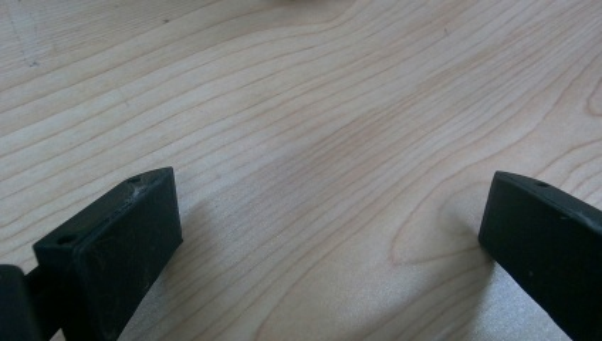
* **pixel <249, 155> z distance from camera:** 0.108 m.
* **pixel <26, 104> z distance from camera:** 0.116 m.
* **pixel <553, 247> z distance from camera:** 0.064 m.
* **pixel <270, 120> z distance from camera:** 0.114 m.
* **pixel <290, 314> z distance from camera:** 0.087 m.
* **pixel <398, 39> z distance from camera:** 0.131 m.
